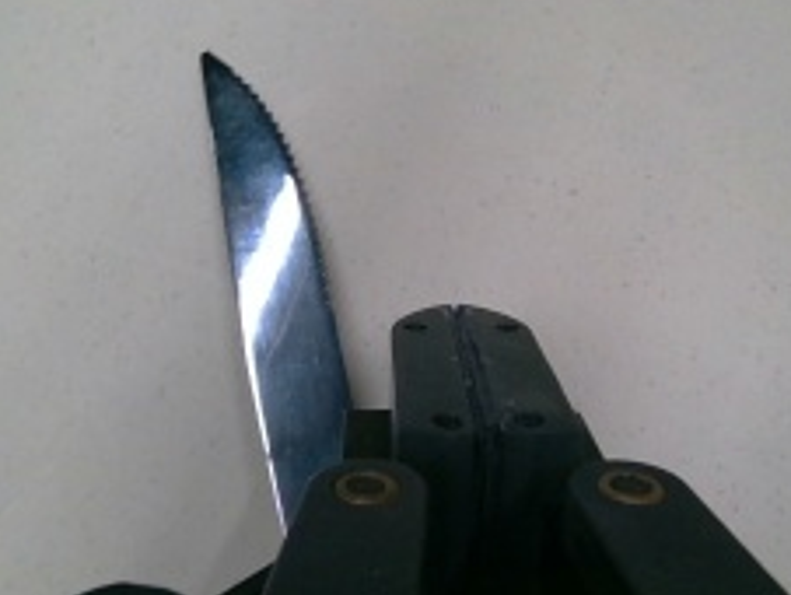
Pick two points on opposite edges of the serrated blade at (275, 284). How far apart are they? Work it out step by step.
True size ≈ 1.4 cm
Endpoints: (239, 292), (321, 275)
Size in pixels = √((321 - 239)² + (292 - 275)²) = 84 px
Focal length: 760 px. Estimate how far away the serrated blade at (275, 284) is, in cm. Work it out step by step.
Distance = focal length · true size / size in pixels = 760 · 1.4 / 84 = 12.7 cm
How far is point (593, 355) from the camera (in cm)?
12.8
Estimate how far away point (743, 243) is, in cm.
13.2
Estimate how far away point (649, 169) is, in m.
0.135
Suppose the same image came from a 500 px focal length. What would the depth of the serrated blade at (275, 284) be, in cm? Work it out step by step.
Distance = focal length · true size / size in pixels = 500 · 1.4 / 84 = 8.3 cm
